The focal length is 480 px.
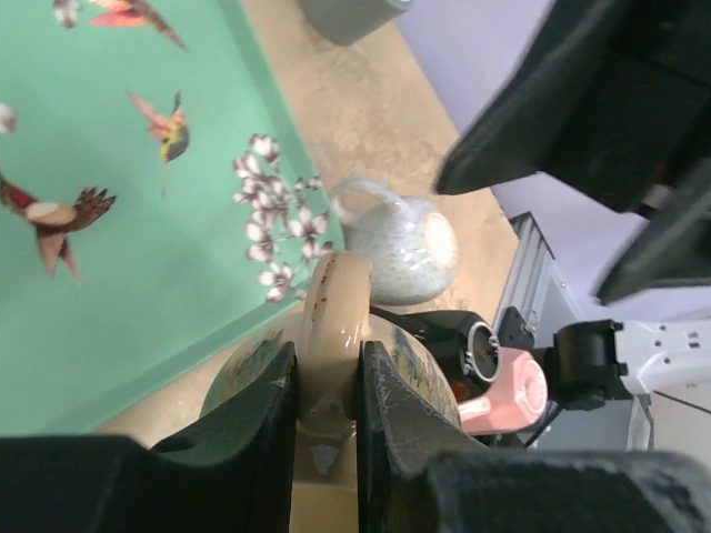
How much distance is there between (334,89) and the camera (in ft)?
1.619

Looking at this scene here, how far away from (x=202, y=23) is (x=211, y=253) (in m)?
0.190

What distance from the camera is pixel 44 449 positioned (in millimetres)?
34

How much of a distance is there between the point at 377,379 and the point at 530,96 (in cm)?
10.2

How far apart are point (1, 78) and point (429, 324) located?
310 millimetres

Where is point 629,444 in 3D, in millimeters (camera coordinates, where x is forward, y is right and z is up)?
(845, 496, -323)

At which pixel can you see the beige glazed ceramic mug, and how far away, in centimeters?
[337,294], 12.7 centimeters

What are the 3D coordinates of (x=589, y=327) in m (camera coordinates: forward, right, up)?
(0.503, 0.250, -0.065)

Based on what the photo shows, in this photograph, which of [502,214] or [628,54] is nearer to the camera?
[628,54]

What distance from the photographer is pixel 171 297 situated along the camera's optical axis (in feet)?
1.021

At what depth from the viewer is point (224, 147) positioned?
370 millimetres

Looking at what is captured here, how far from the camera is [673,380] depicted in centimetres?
44.0

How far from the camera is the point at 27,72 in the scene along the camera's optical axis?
279mm

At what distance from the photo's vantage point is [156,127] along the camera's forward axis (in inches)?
13.00

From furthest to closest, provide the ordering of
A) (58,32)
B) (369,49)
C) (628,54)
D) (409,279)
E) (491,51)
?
(491,51) → (369,49) → (409,279) → (58,32) → (628,54)

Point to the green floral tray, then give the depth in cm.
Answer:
(20, 322), 24.9 cm

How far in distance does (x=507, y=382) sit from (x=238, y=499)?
372mm

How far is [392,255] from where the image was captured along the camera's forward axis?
38.8 centimetres

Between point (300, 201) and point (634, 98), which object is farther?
point (300, 201)
